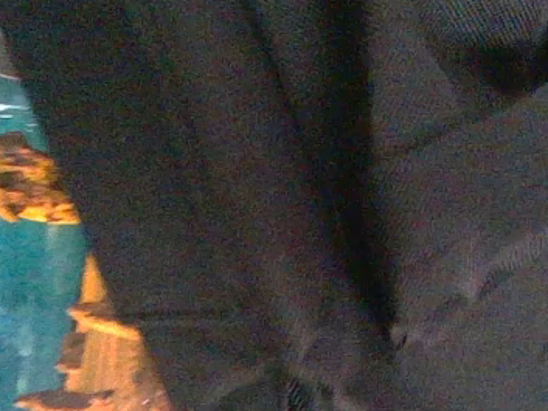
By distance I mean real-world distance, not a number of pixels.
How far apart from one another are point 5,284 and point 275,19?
0.131 meters

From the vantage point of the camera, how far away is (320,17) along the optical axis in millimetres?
161

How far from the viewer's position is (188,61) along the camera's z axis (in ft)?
0.489

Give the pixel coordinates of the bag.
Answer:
[483, 197]

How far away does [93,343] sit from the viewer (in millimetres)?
222

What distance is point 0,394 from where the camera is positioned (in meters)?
0.207

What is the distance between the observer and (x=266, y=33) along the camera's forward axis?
6.13 inches

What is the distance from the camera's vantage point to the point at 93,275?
22.2 centimetres

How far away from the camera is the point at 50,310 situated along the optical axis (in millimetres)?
216

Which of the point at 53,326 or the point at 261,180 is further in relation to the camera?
the point at 53,326

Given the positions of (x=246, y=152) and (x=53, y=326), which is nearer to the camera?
(x=246, y=152)

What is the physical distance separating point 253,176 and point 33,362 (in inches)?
4.68

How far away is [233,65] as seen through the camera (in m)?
0.152

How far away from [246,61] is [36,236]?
10.8 centimetres

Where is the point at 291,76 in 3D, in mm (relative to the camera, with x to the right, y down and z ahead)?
(4, -32, 158)

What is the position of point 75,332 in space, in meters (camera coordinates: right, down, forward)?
(-0.072, 0.046, 0.219)

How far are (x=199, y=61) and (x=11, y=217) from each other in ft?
0.335
